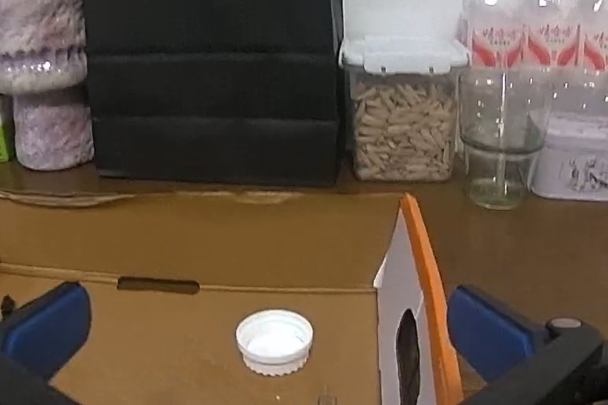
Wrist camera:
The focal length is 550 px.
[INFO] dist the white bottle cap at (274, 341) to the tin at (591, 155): 34.7 cm
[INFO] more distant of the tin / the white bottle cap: The tin
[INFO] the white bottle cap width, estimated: 4.1 cm
